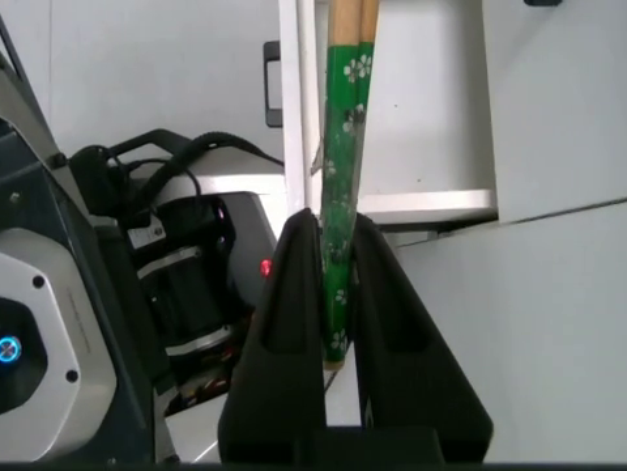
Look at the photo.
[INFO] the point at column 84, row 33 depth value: 973 millimeters
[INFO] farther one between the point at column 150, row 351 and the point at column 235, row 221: the point at column 235, row 221
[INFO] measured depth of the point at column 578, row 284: 273 millimeters
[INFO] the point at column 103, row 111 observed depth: 964 millimeters
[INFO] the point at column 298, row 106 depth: 392 millimeters
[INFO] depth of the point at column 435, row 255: 562 millimeters
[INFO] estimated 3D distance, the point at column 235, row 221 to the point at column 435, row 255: 328 millimeters
